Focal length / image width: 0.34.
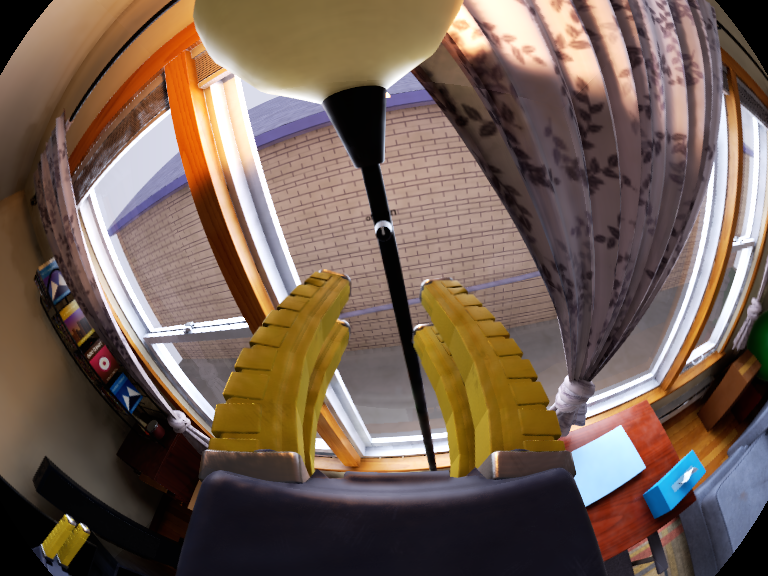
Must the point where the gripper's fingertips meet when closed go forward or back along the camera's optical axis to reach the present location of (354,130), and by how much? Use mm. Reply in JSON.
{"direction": "forward", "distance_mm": 46}

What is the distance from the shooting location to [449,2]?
11.3 cm

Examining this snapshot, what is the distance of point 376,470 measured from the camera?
3.377 ft

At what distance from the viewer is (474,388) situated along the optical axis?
0.081m

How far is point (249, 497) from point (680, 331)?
65.66 inches

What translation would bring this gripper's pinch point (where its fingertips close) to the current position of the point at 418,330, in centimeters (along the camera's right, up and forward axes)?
(2.0, -1.0, 0.4)

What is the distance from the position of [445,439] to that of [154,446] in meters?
1.651

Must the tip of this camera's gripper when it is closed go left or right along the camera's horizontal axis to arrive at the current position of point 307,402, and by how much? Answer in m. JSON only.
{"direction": "left", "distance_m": 0.031}

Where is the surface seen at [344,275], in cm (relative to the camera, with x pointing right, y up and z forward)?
(-2.0, 0.6, 13.5)

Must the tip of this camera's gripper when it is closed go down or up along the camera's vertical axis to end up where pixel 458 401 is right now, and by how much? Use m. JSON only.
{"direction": "down", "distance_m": 0.035}

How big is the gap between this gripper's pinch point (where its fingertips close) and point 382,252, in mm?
126

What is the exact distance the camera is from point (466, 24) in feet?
0.743

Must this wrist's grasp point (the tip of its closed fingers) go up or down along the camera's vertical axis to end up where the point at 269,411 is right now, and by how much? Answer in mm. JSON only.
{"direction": "down", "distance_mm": 18}

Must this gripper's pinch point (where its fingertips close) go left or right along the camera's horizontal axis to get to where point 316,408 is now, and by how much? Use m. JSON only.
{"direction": "left", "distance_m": 0.028}

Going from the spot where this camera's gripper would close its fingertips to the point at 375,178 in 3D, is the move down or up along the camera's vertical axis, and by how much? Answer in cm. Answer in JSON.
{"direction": "up", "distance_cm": 11.3}

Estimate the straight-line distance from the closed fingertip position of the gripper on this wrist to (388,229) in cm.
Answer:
10.2

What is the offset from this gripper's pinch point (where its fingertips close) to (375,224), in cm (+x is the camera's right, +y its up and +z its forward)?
(-0.8, 7.5, 10.3)

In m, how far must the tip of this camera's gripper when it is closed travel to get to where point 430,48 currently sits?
0.222

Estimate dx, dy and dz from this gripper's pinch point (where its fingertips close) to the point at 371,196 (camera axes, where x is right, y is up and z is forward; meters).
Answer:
(-0.011, 0.099, 0.088)

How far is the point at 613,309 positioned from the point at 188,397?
1734 millimetres
